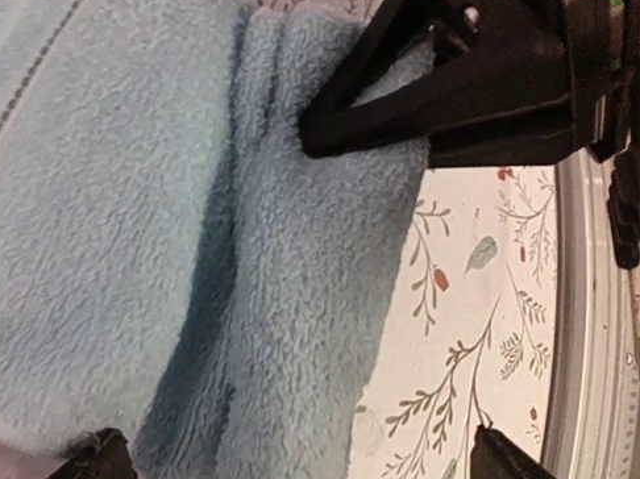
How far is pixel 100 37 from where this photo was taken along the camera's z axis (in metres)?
0.116

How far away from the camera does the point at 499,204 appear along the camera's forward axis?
220mm

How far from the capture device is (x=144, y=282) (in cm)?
11.2

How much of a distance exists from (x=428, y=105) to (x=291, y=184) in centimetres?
4.3

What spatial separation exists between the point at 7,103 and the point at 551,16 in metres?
0.142

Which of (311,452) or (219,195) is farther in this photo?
(219,195)

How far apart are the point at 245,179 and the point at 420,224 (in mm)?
85

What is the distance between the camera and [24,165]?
100mm

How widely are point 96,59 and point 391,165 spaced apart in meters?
0.093

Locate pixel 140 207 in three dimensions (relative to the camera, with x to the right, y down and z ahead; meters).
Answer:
(-0.049, -0.009, 0.115)

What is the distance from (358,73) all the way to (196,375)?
101mm

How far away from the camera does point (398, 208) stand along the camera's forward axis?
0.409 feet

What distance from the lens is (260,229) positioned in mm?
118

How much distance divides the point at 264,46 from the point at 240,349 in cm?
9.7

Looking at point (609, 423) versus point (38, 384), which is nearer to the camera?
point (38, 384)

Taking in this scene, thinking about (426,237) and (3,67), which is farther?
(426,237)

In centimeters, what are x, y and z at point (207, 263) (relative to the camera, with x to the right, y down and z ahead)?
(-3.2, 0.7, 12.4)

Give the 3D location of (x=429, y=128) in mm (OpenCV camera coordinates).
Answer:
(30, -30, 117)

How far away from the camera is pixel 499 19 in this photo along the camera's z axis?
0.319 ft

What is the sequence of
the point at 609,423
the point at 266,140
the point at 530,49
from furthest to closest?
1. the point at 609,423
2. the point at 266,140
3. the point at 530,49

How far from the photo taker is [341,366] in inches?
4.38

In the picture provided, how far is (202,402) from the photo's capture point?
11.2cm

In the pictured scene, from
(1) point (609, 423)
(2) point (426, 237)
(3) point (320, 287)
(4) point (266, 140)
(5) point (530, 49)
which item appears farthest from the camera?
(1) point (609, 423)
